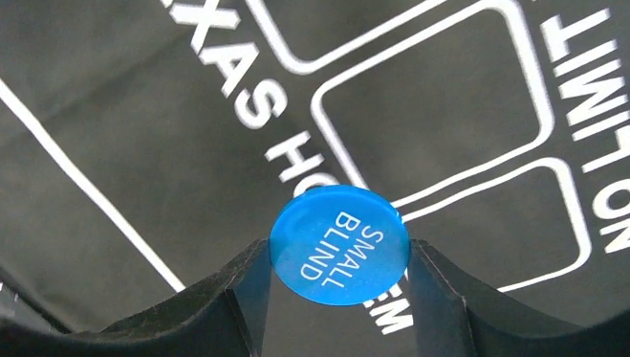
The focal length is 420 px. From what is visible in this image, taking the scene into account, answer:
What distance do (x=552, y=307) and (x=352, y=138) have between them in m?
0.16

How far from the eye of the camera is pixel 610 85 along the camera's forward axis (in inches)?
6.77

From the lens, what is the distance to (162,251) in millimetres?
238

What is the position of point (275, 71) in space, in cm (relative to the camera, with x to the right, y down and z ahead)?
(-1.7, -4.7, 18.6)

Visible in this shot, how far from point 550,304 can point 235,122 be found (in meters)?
0.20

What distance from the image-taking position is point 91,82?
19.8cm

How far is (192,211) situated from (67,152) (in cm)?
6.6

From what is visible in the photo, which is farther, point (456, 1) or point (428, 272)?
point (456, 1)

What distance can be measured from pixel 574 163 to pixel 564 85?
3.9cm

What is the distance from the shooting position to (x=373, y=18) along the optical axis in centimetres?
17.1

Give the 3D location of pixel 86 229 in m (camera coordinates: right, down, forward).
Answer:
(-0.125, 0.028, 0.236)

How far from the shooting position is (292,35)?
0.18 m

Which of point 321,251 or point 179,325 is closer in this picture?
point 179,325

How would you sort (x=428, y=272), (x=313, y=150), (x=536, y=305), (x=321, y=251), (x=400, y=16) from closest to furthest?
(x=428, y=272)
(x=321, y=251)
(x=400, y=16)
(x=313, y=150)
(x=536, y=305)

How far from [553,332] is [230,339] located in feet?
0.23

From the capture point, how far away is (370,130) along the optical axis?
0.19 m

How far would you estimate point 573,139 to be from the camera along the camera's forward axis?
0.605 feet

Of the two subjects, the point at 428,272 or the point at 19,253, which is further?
the point at 19,253

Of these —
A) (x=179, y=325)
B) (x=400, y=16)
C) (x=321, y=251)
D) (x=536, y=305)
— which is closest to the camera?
(x=179, y=325)

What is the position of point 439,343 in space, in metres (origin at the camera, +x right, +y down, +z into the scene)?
(0.031, 0.040, 0.098)

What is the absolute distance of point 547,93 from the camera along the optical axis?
0.579ft

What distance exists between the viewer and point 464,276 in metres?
0.10

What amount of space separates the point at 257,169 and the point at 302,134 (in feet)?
0.10
